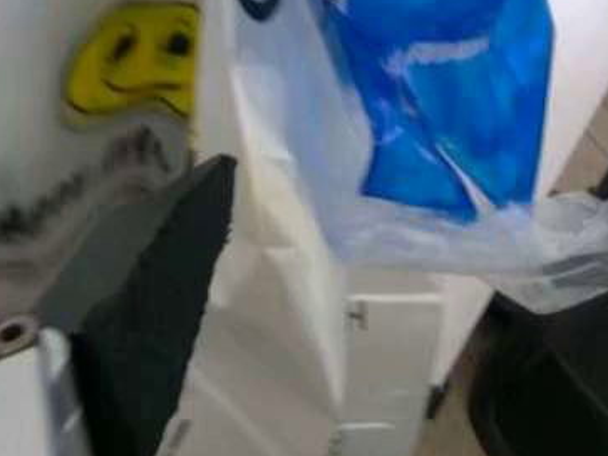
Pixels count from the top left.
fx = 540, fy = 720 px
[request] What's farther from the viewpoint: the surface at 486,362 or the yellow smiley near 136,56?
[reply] The surface at 486,362 is the more distant one.
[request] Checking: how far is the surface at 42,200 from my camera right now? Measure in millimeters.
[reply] It's roughly 316 millimeters from the lens.
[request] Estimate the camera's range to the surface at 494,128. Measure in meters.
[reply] Roughly 0.20 meters from the viewpoint.
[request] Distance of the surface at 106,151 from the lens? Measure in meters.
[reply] Estimated at 0.34 meters.
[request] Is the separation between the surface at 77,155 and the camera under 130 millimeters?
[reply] no
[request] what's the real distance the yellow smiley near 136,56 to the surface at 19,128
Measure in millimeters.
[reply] It comes to 65 millimeters.
